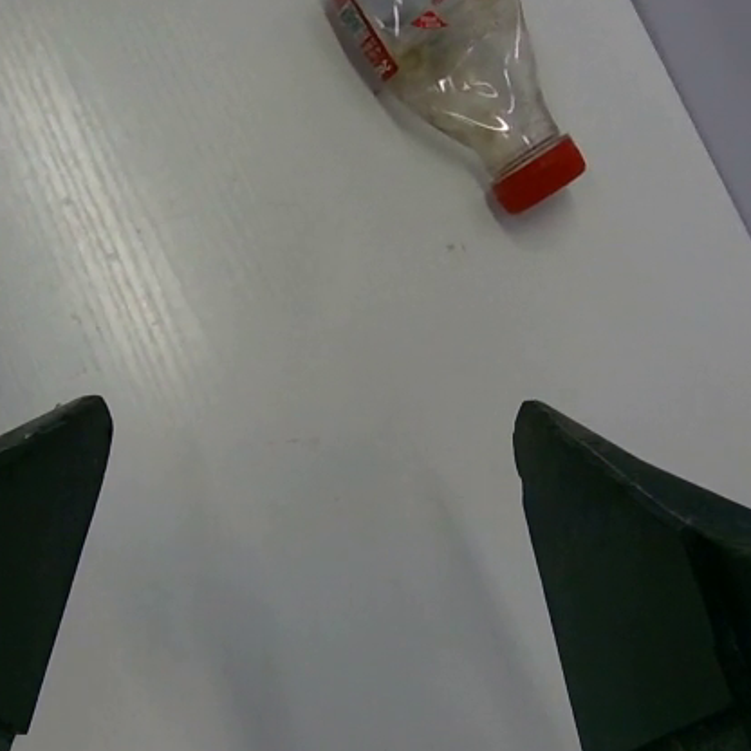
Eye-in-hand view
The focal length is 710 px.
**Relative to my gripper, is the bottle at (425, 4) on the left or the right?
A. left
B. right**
B

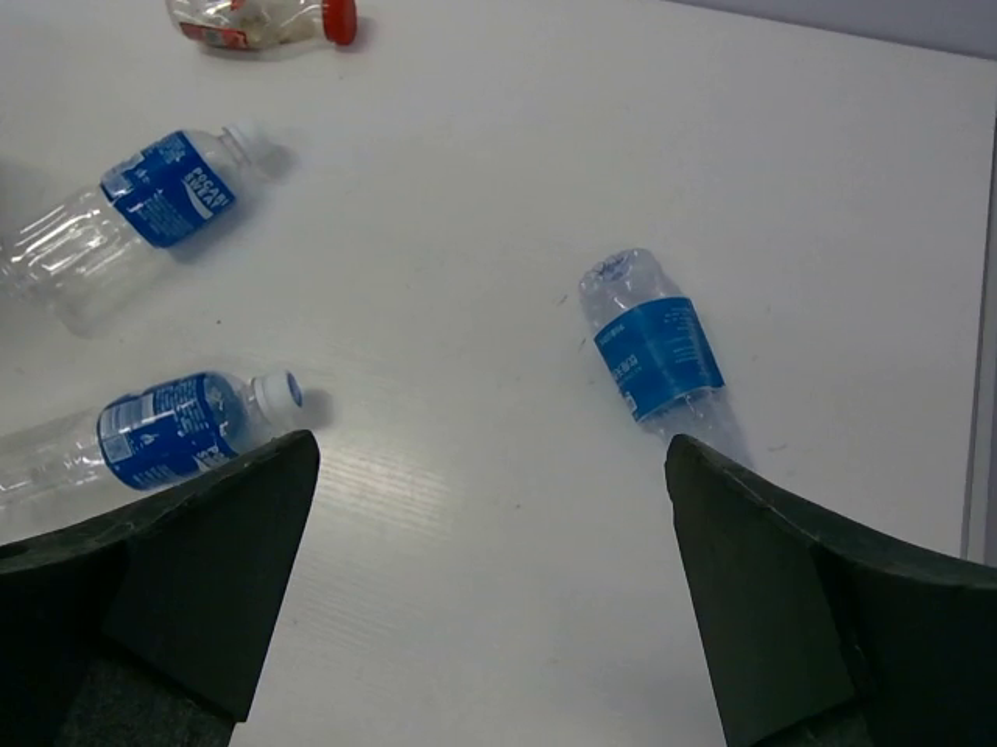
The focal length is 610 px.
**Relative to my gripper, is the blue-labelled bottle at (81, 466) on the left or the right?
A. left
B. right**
A

